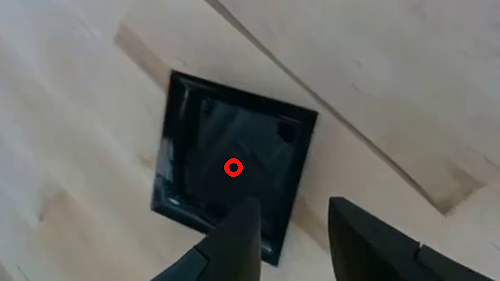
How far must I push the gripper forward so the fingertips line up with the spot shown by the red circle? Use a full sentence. For the fingertips to be even with the spot shown by the red circle, the arm must advance 5.1 cm.
